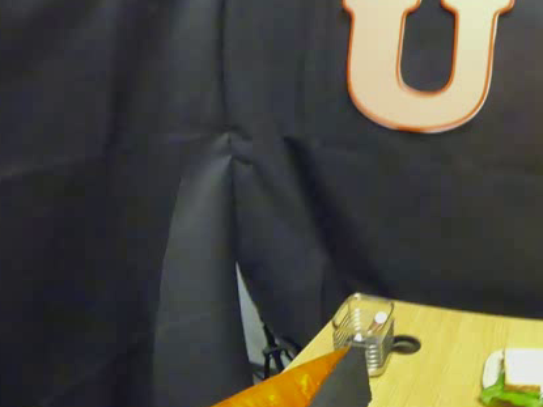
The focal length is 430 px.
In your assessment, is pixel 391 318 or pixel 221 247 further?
pixel 221 247

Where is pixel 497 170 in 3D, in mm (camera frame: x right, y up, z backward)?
(418, 68, -693)

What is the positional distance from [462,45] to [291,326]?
0.881 m

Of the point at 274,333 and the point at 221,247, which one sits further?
the point at 274,333

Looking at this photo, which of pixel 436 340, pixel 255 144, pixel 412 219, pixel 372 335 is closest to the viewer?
pixel 372 335

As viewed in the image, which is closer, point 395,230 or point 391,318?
point 391,318

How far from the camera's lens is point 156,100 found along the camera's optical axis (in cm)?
75.4

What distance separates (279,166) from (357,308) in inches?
17.56

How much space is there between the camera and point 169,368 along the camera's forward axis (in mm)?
763

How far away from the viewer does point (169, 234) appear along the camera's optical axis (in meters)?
0.789

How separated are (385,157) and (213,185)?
0.360 metres

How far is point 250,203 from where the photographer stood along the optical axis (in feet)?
3.109

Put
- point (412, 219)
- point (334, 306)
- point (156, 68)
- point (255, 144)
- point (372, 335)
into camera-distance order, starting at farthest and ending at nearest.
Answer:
point (334, 306)
point (255, 144)
point (412, 219)
point (156, 68)
point (372, 335)

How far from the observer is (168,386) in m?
0.753

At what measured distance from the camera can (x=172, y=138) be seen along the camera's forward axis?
2.595 feet

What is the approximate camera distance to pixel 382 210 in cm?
86.5

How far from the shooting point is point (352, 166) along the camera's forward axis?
87.8 cm

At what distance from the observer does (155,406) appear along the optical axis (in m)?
0.723

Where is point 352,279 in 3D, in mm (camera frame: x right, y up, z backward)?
(185, -206, -979)

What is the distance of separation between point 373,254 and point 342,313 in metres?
0.317

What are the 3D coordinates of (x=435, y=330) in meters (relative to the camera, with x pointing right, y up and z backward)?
(0.269, -0.262, -0.672)

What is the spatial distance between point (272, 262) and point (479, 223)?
1.635 ft

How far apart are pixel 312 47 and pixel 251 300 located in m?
0.703
